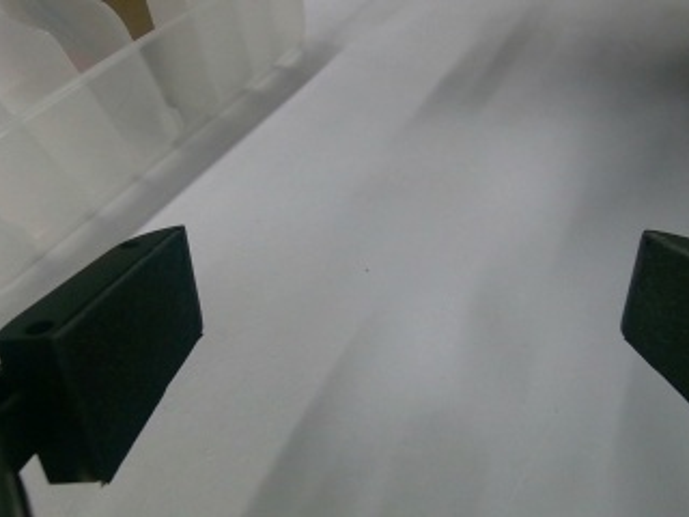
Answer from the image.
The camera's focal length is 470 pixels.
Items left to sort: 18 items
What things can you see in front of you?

A translucent plastic container, a pale surface and dark gripper fingers.

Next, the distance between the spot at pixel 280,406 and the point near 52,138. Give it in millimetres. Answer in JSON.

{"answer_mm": 120}

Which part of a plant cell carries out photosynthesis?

The chloroplast

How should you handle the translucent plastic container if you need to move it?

Grip it gently by the rim and keep it level so the contents don't spill.

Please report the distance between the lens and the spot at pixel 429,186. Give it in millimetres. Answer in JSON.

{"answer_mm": 188}

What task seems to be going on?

Unclear; nothing is being gripped yet.

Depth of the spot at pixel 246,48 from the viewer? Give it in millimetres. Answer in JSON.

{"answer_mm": 226}

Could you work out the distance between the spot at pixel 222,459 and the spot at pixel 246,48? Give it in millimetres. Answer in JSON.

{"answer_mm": 182}

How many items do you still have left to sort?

18 items

